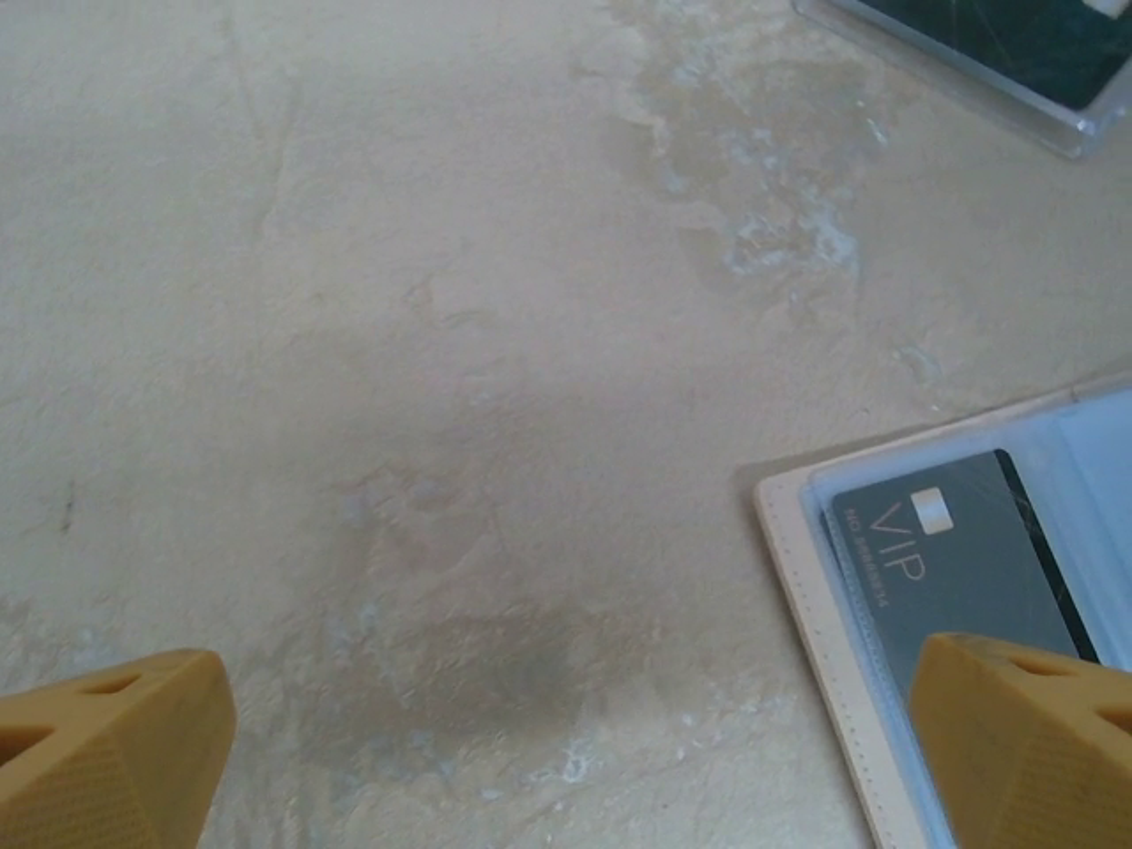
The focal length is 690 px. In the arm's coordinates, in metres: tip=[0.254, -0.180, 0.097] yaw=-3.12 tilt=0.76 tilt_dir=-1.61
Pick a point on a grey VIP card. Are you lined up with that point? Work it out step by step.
Grey VIP card: at (948, 552)
Going straight down, the gripper lands at: (541, 655)
Offset right in the image ≈ 0.105 m
Offset up in the image ≈ 0.026 m
Image right, in the arm's axes = (cos(yaw), sin(yaw)) = (cos(-3.12), sin(-3.12)) = (-1.000, -0.022)
Image up, in the arm's axes = (-sin(yaw), cos(yaw)) = (0.022, -1.000)
Move = offset right · image right + offset up · image up = 0.105 · (-1.000, -0.022) + 0.026 · (0.022, -1.000) = (-0.104, -0.028) m
Goal = tip + move = (0.254, -0.180) + (-0.104, -0.028) = (0.150, -0.208) m
Distance to move = √((-0.104)² + (-0.028)²) = 0.108 m
Lined up (within 0.02 m)? 0.108 ≥ 0.02, so no
